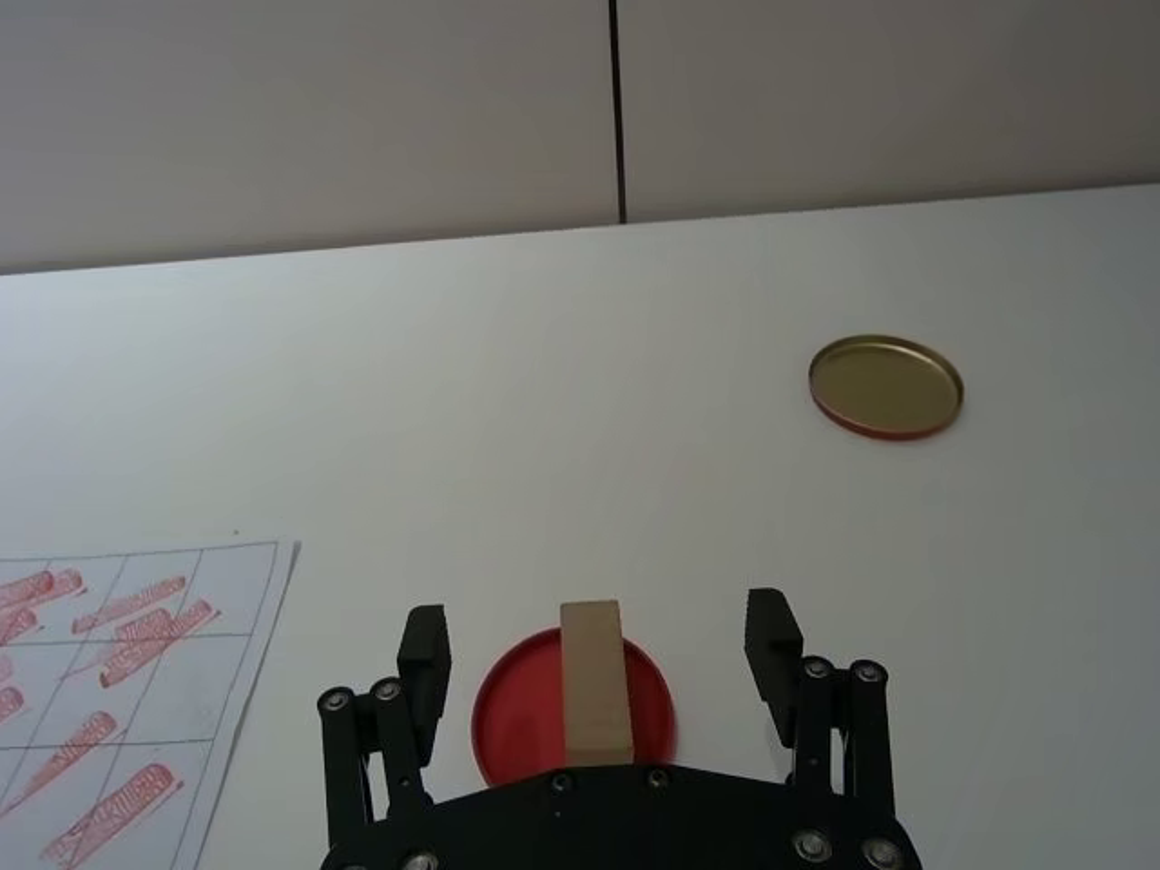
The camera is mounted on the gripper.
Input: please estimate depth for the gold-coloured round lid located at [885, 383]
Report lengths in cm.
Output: approximately 31.4 centimetres
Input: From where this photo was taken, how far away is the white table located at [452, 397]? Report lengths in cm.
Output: approximately 33.8 centimetres
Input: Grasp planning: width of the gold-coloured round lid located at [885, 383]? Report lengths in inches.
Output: approximately 2.5 inches
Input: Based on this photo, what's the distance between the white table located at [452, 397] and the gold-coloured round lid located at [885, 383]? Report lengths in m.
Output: approximately 0.196 metres
